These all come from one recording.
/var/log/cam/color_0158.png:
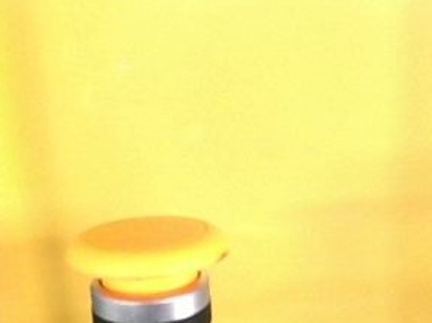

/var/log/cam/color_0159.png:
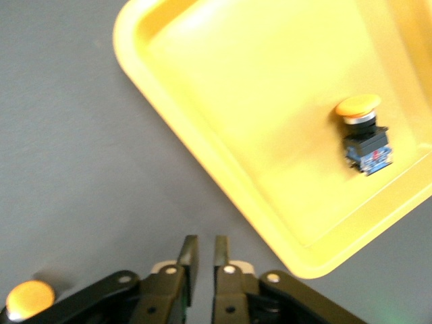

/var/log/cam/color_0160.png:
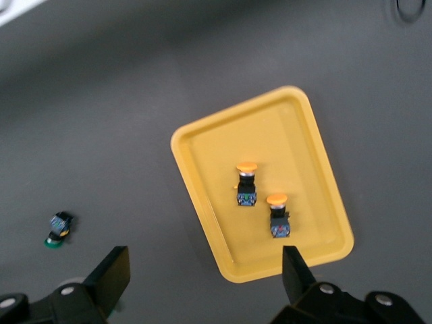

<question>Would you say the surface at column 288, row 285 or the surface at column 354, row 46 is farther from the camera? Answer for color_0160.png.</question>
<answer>the surface at column 354, row 46</answer>
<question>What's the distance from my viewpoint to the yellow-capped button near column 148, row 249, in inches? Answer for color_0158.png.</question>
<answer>approx. 5.6 in</answer>
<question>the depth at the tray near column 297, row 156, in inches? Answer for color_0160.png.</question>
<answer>approx. 19.2 in</answer>
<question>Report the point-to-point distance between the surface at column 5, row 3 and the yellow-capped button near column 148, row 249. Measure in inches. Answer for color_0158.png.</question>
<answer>approx. 6.6 in</answer>
